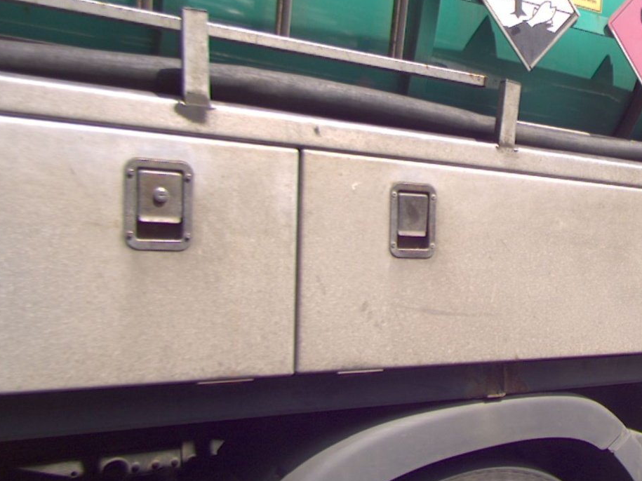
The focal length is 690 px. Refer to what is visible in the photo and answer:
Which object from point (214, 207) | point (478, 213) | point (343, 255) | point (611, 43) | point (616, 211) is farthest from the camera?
point (611, 43)

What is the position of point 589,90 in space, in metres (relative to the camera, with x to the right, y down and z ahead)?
(0.82, -0.44, 2.02)

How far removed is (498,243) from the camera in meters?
1.30

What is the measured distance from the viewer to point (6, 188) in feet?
4.24

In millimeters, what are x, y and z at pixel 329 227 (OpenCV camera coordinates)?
(18, -21, 1216)

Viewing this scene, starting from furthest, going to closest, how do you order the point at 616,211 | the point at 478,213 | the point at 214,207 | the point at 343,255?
the point at 616,211
the point at 214,207
the point at 478,213
the point at 343,255

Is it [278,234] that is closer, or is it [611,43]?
[278,234]

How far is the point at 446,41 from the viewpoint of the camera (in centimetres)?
172

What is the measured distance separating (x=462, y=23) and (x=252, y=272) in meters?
0.80

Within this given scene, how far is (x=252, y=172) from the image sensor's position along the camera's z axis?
1530 mm

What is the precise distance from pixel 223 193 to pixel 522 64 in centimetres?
96

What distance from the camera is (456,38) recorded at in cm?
172

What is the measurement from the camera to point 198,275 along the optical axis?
1352mm

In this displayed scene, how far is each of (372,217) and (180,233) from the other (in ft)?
1.31

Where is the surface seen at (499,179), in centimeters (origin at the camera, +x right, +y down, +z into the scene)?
(35, -11, 130)

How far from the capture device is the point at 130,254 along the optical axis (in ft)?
4.34

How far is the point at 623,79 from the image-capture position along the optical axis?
6.80 feet

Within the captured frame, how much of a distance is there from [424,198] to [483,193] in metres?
0.12

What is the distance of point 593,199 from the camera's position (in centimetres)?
158

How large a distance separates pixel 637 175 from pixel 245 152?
0.87 m

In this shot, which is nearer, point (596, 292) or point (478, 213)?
point (478, 213)

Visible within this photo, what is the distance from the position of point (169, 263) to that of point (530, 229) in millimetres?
685

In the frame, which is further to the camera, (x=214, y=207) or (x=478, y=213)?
(x=214, y=207)
